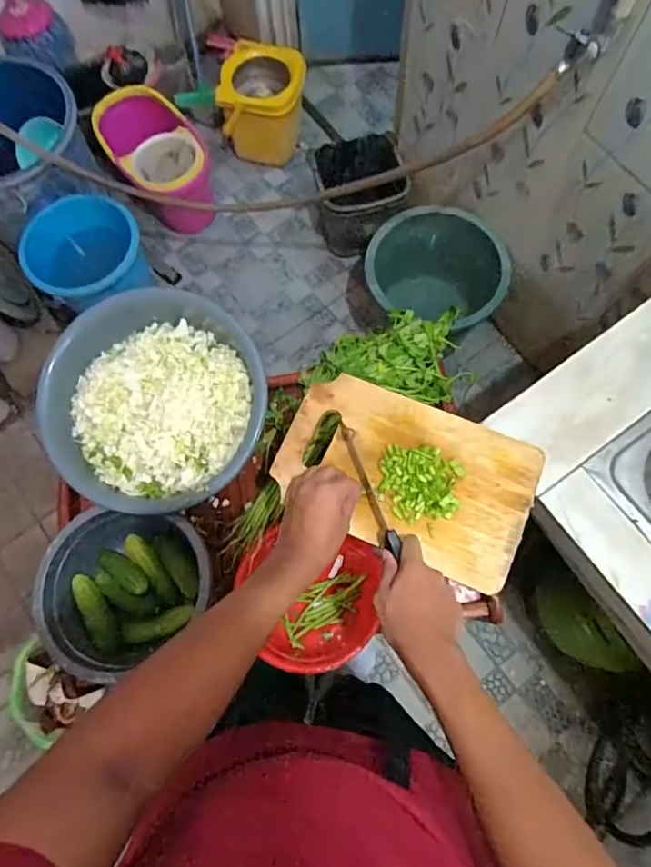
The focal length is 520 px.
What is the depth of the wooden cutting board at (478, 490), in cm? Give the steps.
Edges: (285, 435), (524, 530)
Real size ≈ 30.3 cm
Apparent size = √((524 − 285)² + (530 − 435)²) = 257 px
Distance = focal length × real size / apparent size = 520 × 30.3 / 257 = 61.3 cm
